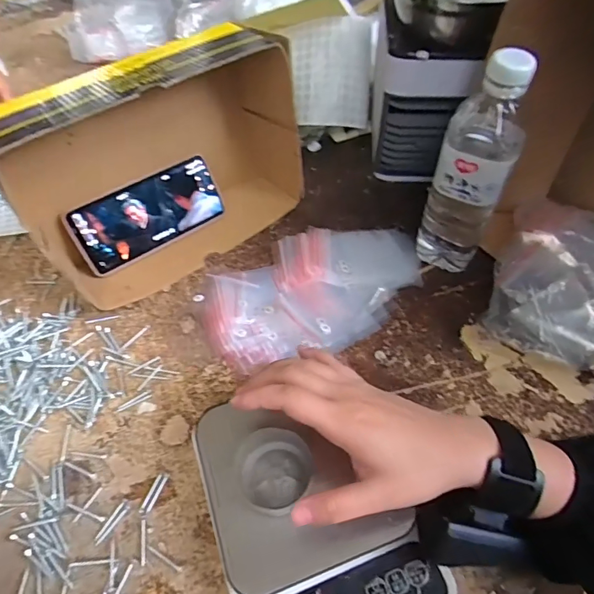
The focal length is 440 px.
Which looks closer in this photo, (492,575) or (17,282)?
(492,575)

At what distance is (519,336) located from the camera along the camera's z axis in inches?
17.07

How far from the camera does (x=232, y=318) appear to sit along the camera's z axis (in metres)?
0.44

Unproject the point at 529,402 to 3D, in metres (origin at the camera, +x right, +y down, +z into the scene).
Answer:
(0.208, 0.094, 0.396)

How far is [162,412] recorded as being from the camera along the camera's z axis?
1.310ft

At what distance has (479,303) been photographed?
447 mm

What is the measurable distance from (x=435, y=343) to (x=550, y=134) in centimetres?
26.9

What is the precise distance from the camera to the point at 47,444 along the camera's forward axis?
15.01 inches

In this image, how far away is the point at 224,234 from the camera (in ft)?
1.71

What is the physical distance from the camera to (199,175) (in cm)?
51.0

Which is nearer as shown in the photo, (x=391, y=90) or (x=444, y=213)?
(x=444, y=213)

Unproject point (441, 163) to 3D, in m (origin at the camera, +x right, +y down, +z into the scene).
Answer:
(0.131, -0.121, 0.398)

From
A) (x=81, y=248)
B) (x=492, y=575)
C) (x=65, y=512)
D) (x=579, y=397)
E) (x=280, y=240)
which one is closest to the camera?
(x=492, y=575)

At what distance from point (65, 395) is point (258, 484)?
20.6 centimetres

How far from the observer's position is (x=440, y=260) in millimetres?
492

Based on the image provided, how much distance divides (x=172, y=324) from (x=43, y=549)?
0.698ft

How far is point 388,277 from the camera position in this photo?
47.0 cm

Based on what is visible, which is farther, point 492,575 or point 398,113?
point 398,113

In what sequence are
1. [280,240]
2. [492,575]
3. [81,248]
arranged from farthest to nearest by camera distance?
[280,240]
[81,248]
[492,575]

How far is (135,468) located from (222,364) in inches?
4.57

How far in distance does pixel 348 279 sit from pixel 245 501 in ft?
0.81

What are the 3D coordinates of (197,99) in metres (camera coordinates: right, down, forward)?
(-0.110, -0.219, 0.490)

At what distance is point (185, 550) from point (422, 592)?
0.17 m
